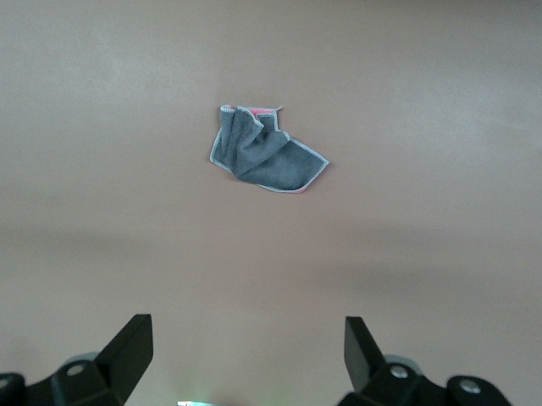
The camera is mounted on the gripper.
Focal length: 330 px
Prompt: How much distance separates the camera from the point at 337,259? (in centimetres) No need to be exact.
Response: That's 60 centimetres.

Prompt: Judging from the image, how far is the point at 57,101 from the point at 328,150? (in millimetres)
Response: The distance is about 466 millimetres.

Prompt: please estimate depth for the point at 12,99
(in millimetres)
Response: 545 millimetres.

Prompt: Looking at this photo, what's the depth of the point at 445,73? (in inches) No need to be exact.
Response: That's 21 inches.

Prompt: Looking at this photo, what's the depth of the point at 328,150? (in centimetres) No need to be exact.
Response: 57 centimetres, roughly.

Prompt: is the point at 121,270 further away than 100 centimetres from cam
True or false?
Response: False.

